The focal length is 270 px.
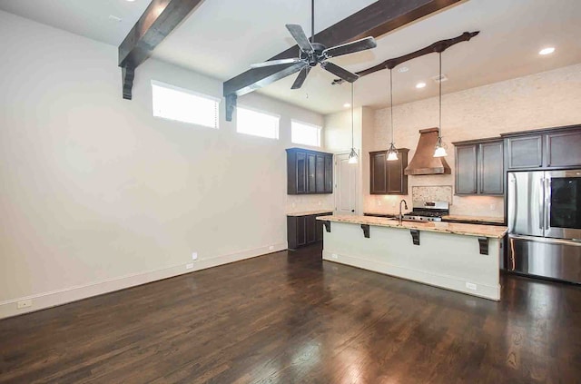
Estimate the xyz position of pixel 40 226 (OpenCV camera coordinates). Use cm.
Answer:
(-332, 46, 359)

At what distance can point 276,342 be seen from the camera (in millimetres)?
2742

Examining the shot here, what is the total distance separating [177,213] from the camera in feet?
16.0

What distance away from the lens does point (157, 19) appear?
304 centimetres

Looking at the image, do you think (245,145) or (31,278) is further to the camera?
(245,145)

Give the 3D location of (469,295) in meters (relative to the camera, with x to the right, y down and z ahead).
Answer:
(2.57, 1.48, 3.88)

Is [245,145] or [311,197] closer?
[245,145]

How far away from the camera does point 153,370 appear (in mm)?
2332

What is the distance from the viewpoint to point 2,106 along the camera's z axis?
10.9 ft

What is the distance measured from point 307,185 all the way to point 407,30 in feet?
13.7

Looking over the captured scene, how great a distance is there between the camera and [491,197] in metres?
5.76

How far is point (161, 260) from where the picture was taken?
4695mm

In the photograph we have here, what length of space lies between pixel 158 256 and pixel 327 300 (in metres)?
2.96

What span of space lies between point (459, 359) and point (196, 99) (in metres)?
5.45

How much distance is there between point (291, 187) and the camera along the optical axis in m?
6.87

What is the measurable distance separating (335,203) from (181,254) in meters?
4.64

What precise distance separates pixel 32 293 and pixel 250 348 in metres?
3.10

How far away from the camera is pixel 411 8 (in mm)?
2779

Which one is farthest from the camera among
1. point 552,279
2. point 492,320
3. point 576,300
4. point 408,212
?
point 408,212

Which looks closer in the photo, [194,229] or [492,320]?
[492,320]

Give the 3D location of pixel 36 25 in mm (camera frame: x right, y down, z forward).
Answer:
(-3303, -2162, 3521)

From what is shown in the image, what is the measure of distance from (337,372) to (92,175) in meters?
4.12

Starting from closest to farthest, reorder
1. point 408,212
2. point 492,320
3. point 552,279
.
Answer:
point 492,320 → point 552,279 → point 408,212
